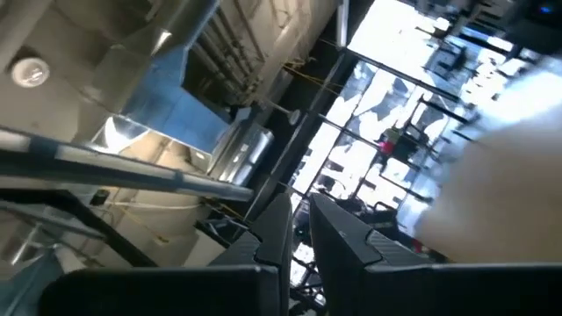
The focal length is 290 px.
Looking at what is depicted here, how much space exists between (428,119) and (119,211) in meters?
3.746

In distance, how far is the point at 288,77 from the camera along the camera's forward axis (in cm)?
430.6

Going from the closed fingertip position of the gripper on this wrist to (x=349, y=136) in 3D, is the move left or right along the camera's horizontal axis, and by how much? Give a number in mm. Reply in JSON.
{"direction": "right", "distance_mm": 938}

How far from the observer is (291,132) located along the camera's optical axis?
13.907 feet

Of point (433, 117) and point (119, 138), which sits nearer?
point (119, 138)

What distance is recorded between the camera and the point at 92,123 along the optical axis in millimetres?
2144

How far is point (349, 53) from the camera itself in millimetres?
4179

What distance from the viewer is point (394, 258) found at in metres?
0.061

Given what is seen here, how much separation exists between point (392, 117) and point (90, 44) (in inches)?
133.66

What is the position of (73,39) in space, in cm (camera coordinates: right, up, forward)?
(-142.0, 81.3, 193.8)

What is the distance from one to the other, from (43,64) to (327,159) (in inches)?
124.92

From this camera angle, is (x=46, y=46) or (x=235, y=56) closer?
(x=46, y=46)

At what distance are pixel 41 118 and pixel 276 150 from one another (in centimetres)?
279.2

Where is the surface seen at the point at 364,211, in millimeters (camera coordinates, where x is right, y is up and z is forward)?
(179, -113, 607)

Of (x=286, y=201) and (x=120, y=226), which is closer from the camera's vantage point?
(x=286, y=201)

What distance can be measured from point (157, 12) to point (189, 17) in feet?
0.808

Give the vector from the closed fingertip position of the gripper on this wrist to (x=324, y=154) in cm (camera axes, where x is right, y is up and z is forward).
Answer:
(60.9, 8.3, 395.6)

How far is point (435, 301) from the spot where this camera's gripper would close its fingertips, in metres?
0.071

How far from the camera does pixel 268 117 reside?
14.042 ft

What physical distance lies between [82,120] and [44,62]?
1.520 feet

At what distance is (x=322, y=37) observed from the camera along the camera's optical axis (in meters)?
4.323

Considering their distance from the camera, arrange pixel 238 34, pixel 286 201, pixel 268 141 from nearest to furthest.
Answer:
pixel 286 201 → pixel 238 34 → pixel 268 141

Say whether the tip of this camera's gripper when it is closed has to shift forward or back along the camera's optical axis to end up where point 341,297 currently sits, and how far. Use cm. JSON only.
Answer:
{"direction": "back", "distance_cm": 3.5}

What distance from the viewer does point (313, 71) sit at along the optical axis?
4295 mm

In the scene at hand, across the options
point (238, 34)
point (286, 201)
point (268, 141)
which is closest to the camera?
point (286, 201)

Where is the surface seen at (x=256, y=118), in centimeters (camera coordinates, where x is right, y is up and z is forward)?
(-33.6, 55.9, 404.7)

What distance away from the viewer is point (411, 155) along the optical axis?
3.581 metres
